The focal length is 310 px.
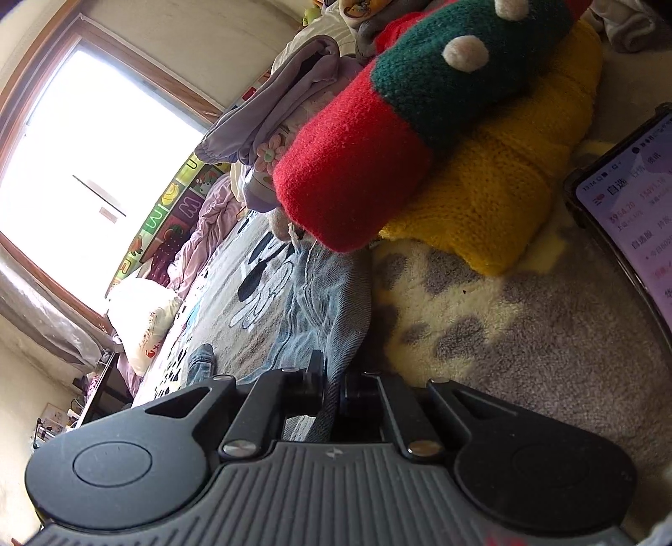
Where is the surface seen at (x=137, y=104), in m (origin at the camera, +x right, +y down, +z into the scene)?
(-1.145, -1.053, 1.351)

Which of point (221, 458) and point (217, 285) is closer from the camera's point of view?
point (221, 458)

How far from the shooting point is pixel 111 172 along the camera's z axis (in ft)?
4.71

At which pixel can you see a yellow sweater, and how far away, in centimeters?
(504, 185), 9.4 centimeters

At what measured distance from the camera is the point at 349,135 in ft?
0.32

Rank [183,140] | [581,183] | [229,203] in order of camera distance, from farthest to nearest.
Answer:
[183,140], [229,203], [581,183]

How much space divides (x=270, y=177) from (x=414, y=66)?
233 mm

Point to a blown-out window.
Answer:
(84, 168)

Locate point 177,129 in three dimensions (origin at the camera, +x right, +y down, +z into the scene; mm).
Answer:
(-889, -882, 1487)

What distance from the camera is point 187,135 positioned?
1513mm

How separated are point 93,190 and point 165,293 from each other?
103.2 centimetres

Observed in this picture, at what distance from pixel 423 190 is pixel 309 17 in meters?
1.47

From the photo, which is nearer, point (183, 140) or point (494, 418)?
point (494, 418)

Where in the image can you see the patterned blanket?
(483, 319)

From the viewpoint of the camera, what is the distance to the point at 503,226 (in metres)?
0.10

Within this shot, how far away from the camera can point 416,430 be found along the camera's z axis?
0.205ft

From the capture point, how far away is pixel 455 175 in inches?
3.99

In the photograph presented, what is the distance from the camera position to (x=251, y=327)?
0.28 metres

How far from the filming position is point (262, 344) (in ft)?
0.77

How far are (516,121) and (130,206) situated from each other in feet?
6.42
